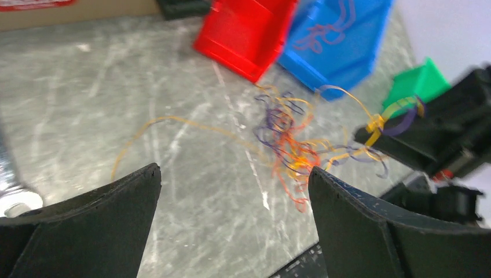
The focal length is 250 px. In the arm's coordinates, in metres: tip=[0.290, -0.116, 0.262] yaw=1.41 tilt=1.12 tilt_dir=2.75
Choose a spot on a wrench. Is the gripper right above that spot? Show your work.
Wrench: pixel (17, 194)
Spot straight below the gripper: (168, 179)
Error right in the image ≈ -0.171 m
Error up in the image ≈ -0.023 m
Image right, in the arm's axes = (cos(yaw), sin(yaw)) = (cos(1.41), sin(1.41)) = (0.160, 0.987)
Image up, in the arm's axes = (-sin(yaw), cos(yaw)) = (-0.987, 0.160)
Move = error right × image right + error up × image up = -0.171 × (0.160, 0.987) + (-0.023) × (-0.987, 0.160) = (-0.005, -0.172) m
New position = tip + move = (0.290, -0.116) + (-0.005, -0.172) = (0.285, -0.288) m
Length of the move = √((-0.005)² + (-0.172)²) = 0.172 m
Lined up (within 0.02 m)? 0.172 ≥ 0.02, so no
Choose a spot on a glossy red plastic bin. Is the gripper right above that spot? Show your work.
Glossy red plastic bin: pixel (241, 40)
Spot straight below the gripper: (168, 179)
Error right in the image ≈ 0.108 m
Error up in the image ≈ 0.251 m
Image right, in the arm's axes = (cos(yaw), sin(yaw)) = (cos(1.41), sin(1.41)) = (0.160, 0.987)
Image up, in the arm's axes = (-sin(yaw), cos(yaw)) = (-0.987, 0.160)
Move = error right × image right + error up × image up = 0.108 × (0.160, 0.987) + 0.251 × (-0.987, 0.160) = (-0.230, 0.147) m
New position = tip + move = (0.290, -0.116) + (-0.230, 0.147) = (0.060, 0.031) m
Length of the move = √((-0.230)² + 0.147²) = 0.273 m
Lined up (within 0.02 m)? 0.273 ≥ 0.02, so no
